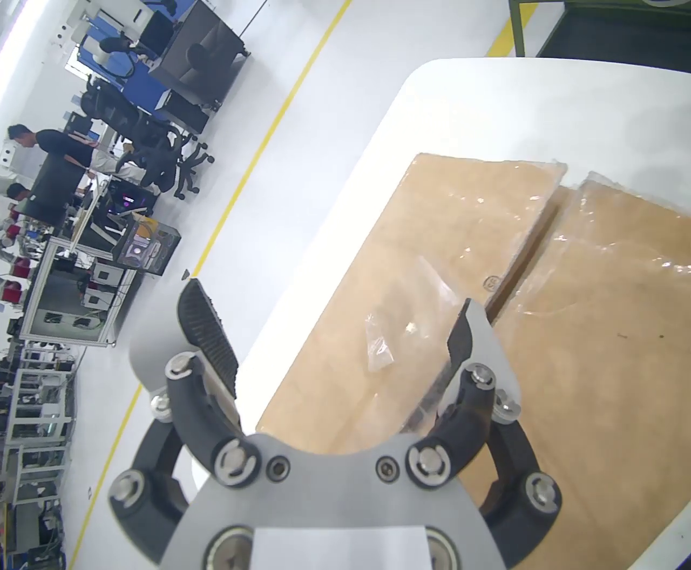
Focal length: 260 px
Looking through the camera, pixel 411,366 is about 17.6 cm away.
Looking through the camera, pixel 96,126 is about 268.9 cm away.
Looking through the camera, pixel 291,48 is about 221.7 cm away.
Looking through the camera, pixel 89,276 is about 262.2 cm away.
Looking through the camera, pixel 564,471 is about 11.8 cm away.
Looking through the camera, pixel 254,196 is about 190.1 cm away.
